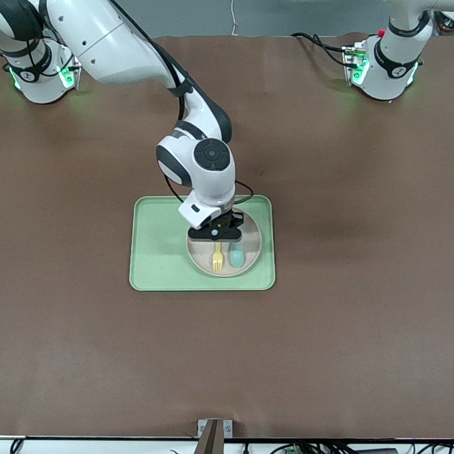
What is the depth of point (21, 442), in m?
0.98
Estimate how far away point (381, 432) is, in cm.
95.9
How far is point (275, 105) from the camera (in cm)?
129.0
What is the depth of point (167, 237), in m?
1.14
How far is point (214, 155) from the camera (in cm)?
77.4
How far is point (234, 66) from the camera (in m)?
1.34
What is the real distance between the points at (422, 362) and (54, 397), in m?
0.90
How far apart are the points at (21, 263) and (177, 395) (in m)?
0.54
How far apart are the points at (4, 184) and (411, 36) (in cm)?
117.8
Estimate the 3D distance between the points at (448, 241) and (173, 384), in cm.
81.8
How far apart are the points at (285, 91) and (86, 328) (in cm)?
91.5
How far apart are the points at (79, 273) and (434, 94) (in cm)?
119.3
